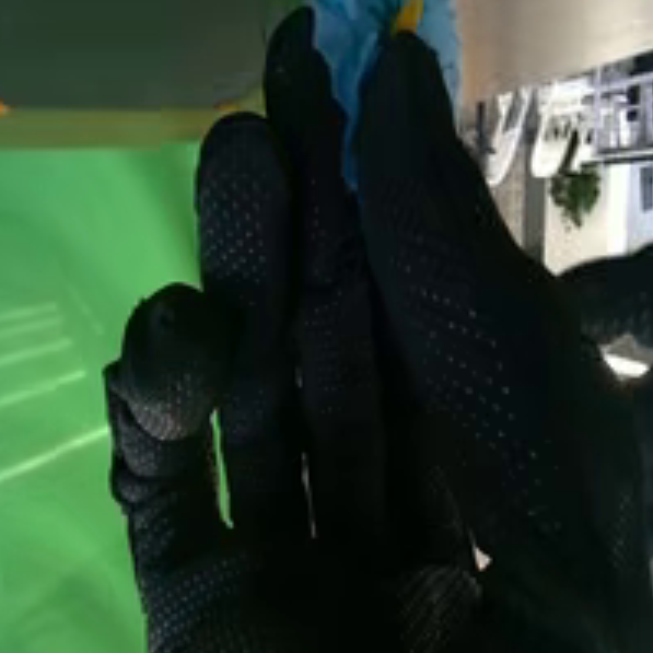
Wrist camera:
The Euclidean distance from the surface at (41, 608) to the surface at (57, 533) measures 13.0 centimeters.
From where the picture was taken, the surface at (14, 625) is about 103.0 centimeters away.
The image puts the surface at (90, 582) at a depth of 112.5 centimeters.
Measured from the camera, the surface at (57, 533) is 107.1 centimeters away.
The z-distance from the camera to the surface at (27, 464) is 102.0 centimeters.
The distance from the surface at (70, 241) to the surface at (27, 464) is 37.6 centimeters.
